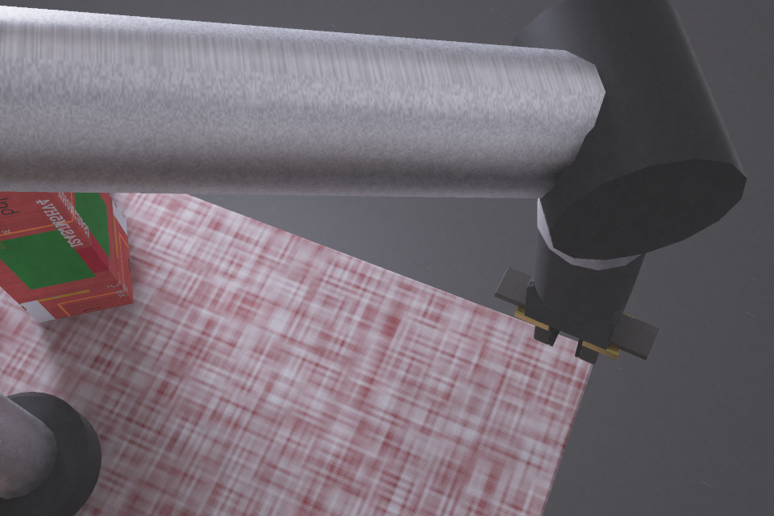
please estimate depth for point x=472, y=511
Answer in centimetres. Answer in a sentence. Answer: The scene depth at point x=472, y=511 is 56.8cm.
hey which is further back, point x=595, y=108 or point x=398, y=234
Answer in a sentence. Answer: When point x=595, y=108 and point x=398, y=234 are compared by camera distance, the farther is point x=398, y=234.
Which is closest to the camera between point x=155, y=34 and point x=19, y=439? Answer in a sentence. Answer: Out of point x=155, y=34 and point x=19, y=439, closest to the camera is point x=155, y=34.
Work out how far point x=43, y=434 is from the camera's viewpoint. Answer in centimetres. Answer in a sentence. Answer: Relative to the camera, point x=43, y=434 sits at a depth of 54.0cm.
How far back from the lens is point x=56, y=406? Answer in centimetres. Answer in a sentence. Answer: In this image, the depth of point x=56, y=406 is roughly 57.1cm.
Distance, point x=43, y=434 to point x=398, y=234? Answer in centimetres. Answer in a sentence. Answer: Measured in 3D, the distance from point x=43, y=434 to point x=398, y=234 is 97.1cm.
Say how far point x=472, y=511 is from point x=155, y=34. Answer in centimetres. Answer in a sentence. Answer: Point x=155, y=34 lies at a distance from point x=472, y=511 of about 42.1cm.
